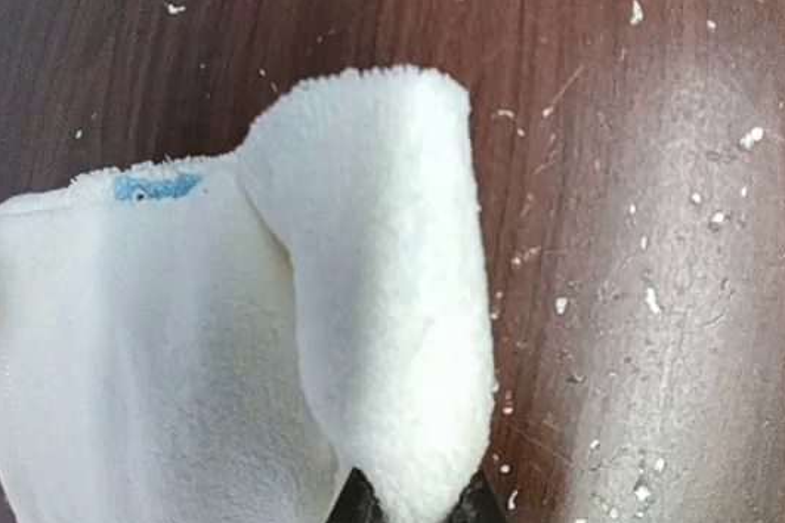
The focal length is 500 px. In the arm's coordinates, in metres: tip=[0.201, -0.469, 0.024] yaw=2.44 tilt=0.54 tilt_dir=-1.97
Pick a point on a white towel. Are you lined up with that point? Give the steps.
White towel: at (200, 336)
Where the gripper would land: (416, 482)
Offset right in the image: about -0.051 m
Offset up in the image: about 0.029 m
Image right, in the arm's axes = (cos(yaw), sin(yaw)) = (cos(2.44), sin(2.44)) = (-0.764, 0.645)
Image up, in the arm's axes = (-sin(yaw), cos(yaw)) = (-0.645, -0.764)
Move = offset right * image right + offset up * image up = -0.051 * (-0.764, 0.645) + 0.029 * (-0.645, -0.764) = (0.020, -0.055) m
New position = tip + move = (0.201, -0.469) + (0.020, -0.055) = (0.221, -0.524) m
Length of the move = sqrt(0.020^2 + (-0.055)^2) = 0.059 m
Lined up (within 0.02 m)? 0.059 >= 0.02, so no
